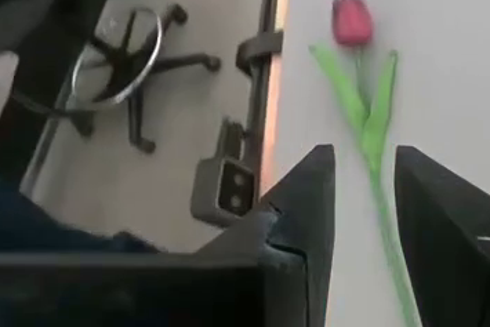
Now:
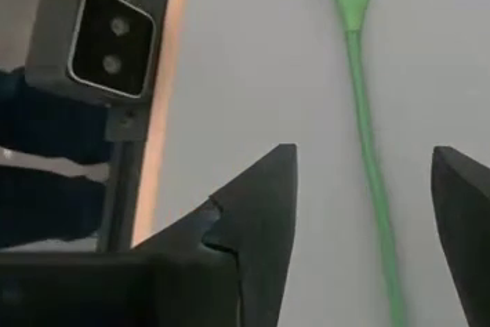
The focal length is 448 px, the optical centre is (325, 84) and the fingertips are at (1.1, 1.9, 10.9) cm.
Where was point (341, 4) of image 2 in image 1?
[365, 154]
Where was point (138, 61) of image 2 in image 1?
[248, 200]
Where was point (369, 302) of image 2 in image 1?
out of view
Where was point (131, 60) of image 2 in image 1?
[245, 199]
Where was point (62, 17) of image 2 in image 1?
[211, 176]
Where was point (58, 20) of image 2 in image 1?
[209, 177]
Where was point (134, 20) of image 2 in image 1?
[245, 175]
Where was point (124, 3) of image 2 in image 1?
[241, 166]
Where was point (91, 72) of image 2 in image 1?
[226, 205]
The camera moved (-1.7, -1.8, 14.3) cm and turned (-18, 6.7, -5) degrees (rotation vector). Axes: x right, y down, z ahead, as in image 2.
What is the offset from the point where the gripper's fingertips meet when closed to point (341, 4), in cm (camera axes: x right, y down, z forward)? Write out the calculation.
Same point in image 1: (365, 154)
Lens distortion: small
Without the rotation = (365, 154) rotated by (18, -6.7, 5) degrees = (312, 13)
Shift in x = 312 − 341 = -29 px
Pixels from centre = 312 − 325 = -13 px
Depth = (focal length × move right − pixels from centre × move ahead) ÷ shift = (448 × (-1.7) − (-13) × 14.3) ÷ (-29) = (-761.6 − (-185.9)) ÷ (-29) = -575.7 ÷ (-29) = 19.9 cm
Right of the camera = (x − centre x) × depth ÷ focal length = (341 − 325) × 19.9 ÷ 448 = 0.7 cm
Down from the camera = (y − centre y) × depth ÷ focal length = (4 − 84) × 19.9 ÷ 448 = -3.6 cm
From the fingertips = (right, down, depth) − fingertips = (0.7, -3.6, 19.9) − (1.1, 1.9, 10.9) = (-0.4, -5.5, 9.0) cm
If I closed now, would that point be between the fingertips? no
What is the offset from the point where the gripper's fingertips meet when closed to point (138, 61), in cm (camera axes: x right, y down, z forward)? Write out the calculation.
Same point in image 1: (248, 200)
Lens distortion: small
Without the rotation = (248, 200) rotated by (18, -6.7, 5) degrees = (192, 49)
Shift in x = 192 − 138 = 54 px
Pixels from centre = 192 − 325 = -133 px
Depth = (focal length × move right − pixels from centre × move ahead) ÷ shift = (448 × (-1.7) − (-133) × 14.3) ÷ 54 = (-761.6 − (-1901.9)) ÷ 54 = 1140.3 ÷ 54 = 21.1 cm
Right of the camera = (x − centre x) × depth ÷ focal length = (138 − 325) × 21.1 ÷ 448 = -8.8 cm
Down from the camera = (y − centre y) × depth ÷ focal length = (61 − 84) × 21.1 ÷ 448 = -1.1 cm
From the fingertips = (right, down, depth) − fingertips = (-8.8, -1.1, 21.1) − (1.1, 1.9, 10.9) = (-9.9, -3.0, 10.2) cm
If I closed now, would that point be between the fingertips? no
